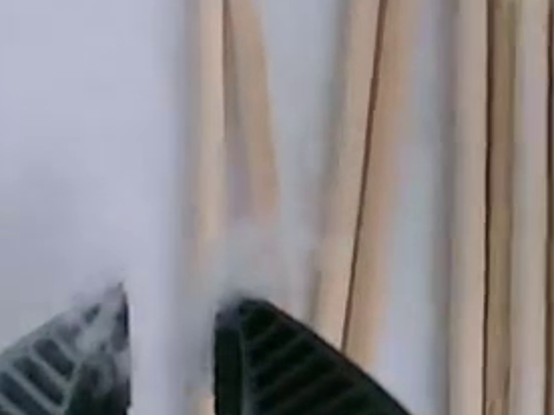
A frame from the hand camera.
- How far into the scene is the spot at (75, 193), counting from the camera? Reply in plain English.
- Relative to the camera, the spot at (75, 193) sits at a depth of 6.6 in.
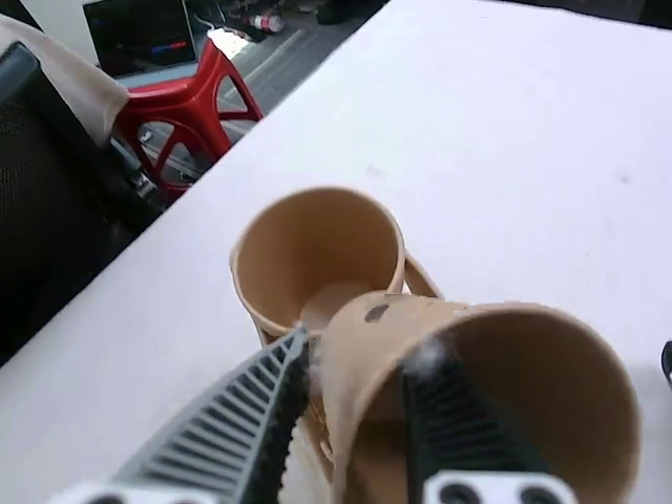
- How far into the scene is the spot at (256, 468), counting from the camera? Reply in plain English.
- Relative to the camera, the spot at (256, 468) sits at a depth of 3.4 in.
